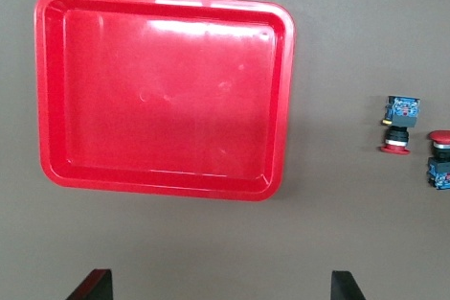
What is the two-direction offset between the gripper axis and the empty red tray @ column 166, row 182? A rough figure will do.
10 cm to the left, 3 cm down
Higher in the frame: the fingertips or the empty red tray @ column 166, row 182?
the empty red tray @ column 166, row 182
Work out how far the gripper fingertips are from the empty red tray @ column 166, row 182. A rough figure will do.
38 cm
